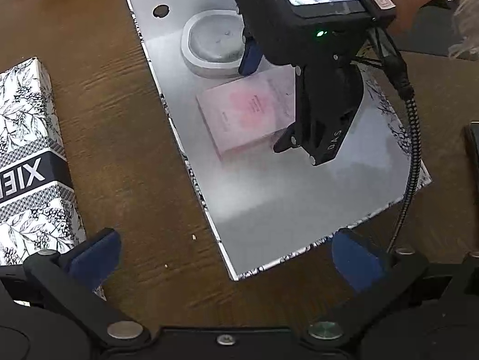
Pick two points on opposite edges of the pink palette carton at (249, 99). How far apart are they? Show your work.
Real size ≈ 6.7 cm
Endpoints: (241, 77), (263, 139)
Apparent size = √((263 − 241)² + (139 − 77)²) = 66 px
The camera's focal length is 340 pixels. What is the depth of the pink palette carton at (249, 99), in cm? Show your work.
Distance = focal length × real size ÷ apparent size = 340 × 6.7 ÷ 66 = 34.5 cm
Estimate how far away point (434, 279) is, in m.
0.08
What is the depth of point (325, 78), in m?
0.20
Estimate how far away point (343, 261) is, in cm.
12.3
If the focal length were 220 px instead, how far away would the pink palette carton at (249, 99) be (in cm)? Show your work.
Distance = focal length × real size ÷ apparent size = 220 × 6.7 ÷ 66 = 22.3 cm
